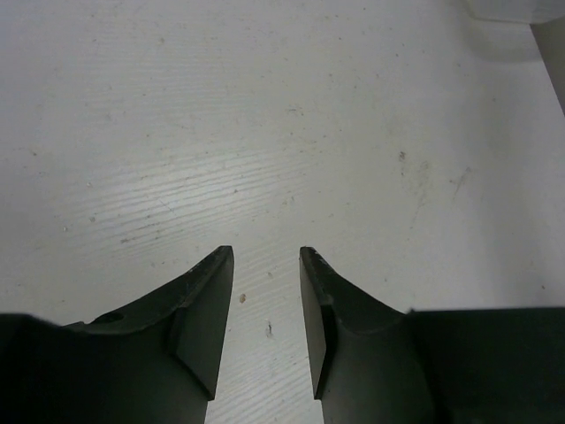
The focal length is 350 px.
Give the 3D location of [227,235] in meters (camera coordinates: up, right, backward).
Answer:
(-0.015, -0.035, -0.221)

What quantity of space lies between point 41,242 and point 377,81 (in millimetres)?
294

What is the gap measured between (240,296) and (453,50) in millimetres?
378

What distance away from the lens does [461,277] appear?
1.072ft

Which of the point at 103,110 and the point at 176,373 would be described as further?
the point at 103,110

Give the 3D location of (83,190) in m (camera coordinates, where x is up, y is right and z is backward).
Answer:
(0.012, -0.109, -0.185)

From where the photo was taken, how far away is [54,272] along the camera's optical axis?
0.17 m

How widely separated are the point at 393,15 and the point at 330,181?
215mm

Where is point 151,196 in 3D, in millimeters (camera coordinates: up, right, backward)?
(9, -78, -203)

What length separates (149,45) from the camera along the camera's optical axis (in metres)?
0.22

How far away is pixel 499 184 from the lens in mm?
392

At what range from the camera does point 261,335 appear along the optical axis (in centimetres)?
21.8

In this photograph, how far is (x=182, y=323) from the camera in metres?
0.08

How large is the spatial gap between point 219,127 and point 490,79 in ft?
1.23

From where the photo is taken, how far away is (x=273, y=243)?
0.24 metres

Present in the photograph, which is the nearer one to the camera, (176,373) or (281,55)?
(176,373)

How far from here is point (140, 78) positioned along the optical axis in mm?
214

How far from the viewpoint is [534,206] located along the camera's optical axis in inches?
16.61

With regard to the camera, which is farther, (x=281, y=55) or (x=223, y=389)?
(x=281, y=55)

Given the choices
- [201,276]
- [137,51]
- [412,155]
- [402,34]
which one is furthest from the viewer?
[402,34]

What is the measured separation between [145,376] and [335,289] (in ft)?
0.17

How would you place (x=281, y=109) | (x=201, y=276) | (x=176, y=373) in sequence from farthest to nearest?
(x=281, y=109) > (x=201, y=276) > (x=176, y=373)

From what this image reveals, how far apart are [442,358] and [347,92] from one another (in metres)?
0.30
